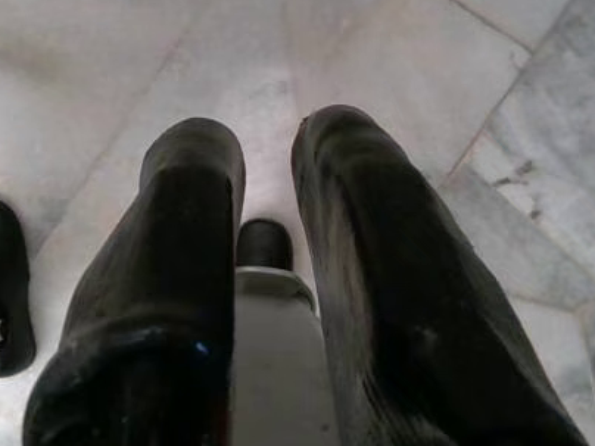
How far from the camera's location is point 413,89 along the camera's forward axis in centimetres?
65.6

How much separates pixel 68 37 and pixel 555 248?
0.589 m

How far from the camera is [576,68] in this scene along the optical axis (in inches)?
26.08

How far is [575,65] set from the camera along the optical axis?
66.2 centimetres

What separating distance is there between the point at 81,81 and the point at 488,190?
0.466 m

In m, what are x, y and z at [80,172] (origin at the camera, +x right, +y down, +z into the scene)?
(-0.242, -0.056, 0.640)

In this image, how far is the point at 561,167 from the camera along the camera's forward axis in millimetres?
675

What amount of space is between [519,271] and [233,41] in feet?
1.337

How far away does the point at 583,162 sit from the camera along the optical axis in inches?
26.59

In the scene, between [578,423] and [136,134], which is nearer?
[136,134]

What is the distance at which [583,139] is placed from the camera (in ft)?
2.206

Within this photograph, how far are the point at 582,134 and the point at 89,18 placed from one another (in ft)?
1.828

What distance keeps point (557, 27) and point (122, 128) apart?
0.487m

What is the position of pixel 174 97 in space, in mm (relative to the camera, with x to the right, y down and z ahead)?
(-136, -138, 639)

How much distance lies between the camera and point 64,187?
0.641 meters

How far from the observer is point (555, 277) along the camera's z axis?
27.15 inches

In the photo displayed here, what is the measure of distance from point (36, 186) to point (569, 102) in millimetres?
596

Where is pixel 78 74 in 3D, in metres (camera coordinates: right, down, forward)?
(-0.242, -0.164, 0.630)

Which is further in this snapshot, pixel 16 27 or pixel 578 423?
pixel 578 423

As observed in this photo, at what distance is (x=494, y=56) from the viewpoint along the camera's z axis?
65.6cm

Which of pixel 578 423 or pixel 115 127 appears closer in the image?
pixel 115 127
